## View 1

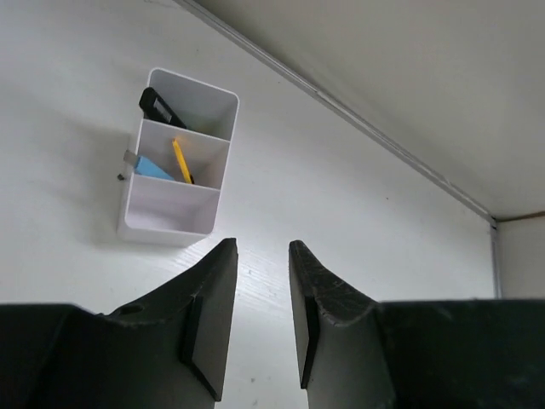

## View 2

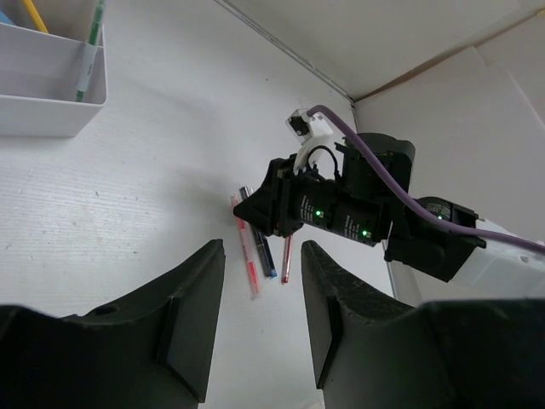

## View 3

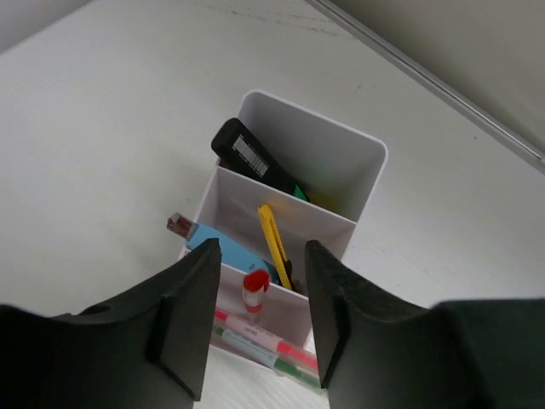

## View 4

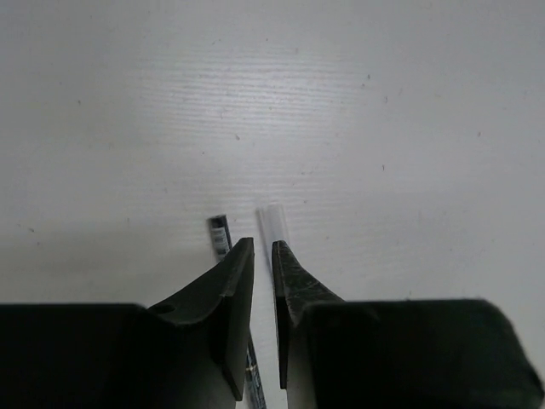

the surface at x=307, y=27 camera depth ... 7.7 inches
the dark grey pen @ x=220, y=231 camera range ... 7.5 inches
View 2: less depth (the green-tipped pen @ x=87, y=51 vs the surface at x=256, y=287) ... the green-tipped pen @ x=87, y=51
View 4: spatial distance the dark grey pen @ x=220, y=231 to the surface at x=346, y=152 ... 3.7 inches
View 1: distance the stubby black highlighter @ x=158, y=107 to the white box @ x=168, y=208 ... 5.0 inches
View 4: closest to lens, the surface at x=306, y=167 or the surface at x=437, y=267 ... the surface at x=306, y=167
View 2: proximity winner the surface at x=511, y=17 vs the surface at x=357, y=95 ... the surface at x=511, y=17
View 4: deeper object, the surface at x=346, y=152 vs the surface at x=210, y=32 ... the surface at x=346, y=152
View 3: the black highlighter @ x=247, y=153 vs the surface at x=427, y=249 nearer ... the black highlighter @ x=247, y=153
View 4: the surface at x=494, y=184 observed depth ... 10.0 inches
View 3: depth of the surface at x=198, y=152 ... 13.0 inches
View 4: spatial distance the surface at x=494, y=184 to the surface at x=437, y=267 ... 3.1 inches
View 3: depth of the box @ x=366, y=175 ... 8.7 inches
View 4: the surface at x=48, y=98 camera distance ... 6.3 inches
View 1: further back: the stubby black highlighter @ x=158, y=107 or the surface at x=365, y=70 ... the surface at x=365, y=70
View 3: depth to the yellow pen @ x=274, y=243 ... 9.0 inches
